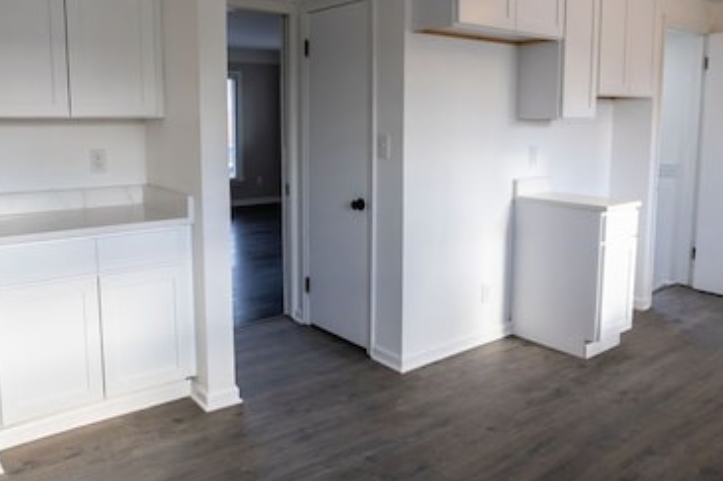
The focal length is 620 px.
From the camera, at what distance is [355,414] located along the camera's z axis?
9.86 feet

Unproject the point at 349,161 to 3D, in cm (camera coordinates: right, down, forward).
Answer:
(-7, -48, 363)

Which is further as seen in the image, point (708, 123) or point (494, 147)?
point (708, 123)

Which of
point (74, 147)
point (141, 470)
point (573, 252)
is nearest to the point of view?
point (141, 470)

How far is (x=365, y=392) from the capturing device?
323 cm

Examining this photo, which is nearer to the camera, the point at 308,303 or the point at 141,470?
the point at 141,470

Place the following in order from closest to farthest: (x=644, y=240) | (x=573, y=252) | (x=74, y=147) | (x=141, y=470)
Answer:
(x=141, y=470) < (x=74, y=147) < (x=573, y=252) < (x=644, y=240)

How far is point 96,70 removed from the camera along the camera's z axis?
2792 mm

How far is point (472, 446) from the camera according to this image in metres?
2.74

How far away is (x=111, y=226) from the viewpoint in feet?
8.88

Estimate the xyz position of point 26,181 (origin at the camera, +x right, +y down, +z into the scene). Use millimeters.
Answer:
(-1611, -291, 2926)

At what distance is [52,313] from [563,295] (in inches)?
107

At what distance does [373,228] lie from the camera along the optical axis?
11.6ft

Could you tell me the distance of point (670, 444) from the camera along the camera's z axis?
2.78 m

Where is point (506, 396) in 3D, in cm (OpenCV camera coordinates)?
(72, 77, 319)

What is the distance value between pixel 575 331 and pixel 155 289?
7.71 feet

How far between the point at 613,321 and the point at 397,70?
6.45ft

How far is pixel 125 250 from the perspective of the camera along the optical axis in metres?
2.78

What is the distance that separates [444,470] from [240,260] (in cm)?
394

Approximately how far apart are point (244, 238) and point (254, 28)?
2.45 m

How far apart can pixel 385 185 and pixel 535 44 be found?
1264 mm

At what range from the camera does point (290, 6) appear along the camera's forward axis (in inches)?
150

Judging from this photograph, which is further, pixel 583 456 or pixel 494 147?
pixel 494 147
